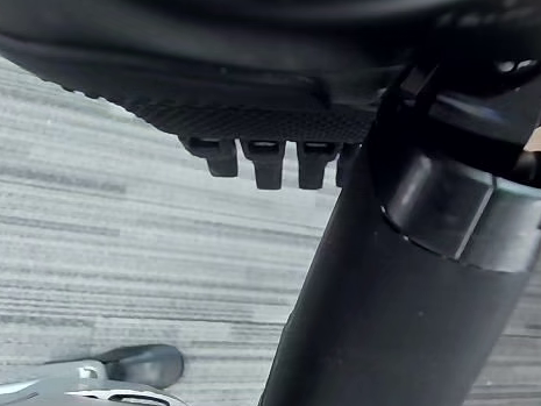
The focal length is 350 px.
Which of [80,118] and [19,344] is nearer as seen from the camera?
[19,344]

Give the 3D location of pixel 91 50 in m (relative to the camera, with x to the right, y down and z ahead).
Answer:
(-0.022, -0.019, 0.050)

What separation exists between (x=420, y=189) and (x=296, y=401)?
0.04 meters

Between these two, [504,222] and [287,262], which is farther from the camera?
[287,262]

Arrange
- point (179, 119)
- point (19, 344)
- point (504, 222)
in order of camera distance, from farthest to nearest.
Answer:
1. point (19, 344)
2. point (179, 119)
3. point (504, 222)

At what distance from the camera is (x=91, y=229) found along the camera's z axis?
1.923 ft

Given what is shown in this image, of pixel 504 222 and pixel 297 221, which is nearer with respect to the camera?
pixel 504 222

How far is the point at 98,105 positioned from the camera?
2.095 feet

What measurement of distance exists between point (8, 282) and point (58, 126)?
9.64 inches

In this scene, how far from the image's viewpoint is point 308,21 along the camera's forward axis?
0.136 ft

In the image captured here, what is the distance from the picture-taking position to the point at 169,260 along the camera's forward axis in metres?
0.60

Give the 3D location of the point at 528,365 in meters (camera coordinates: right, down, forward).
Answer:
(0.591, 0.373, 0.701)

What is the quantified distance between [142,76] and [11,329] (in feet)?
2.02

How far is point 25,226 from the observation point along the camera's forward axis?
0.57 meters

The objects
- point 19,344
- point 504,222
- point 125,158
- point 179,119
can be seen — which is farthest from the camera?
point 125,158

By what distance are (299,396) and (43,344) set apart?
59.9 cm

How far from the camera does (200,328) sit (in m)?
0.58

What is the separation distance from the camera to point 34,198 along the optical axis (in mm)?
581

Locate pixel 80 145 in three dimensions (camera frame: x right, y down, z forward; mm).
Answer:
(-294, -86, 615)

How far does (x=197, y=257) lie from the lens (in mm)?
608

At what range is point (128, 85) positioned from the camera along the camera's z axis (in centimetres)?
5.9

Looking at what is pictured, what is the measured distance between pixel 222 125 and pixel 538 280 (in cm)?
97.1
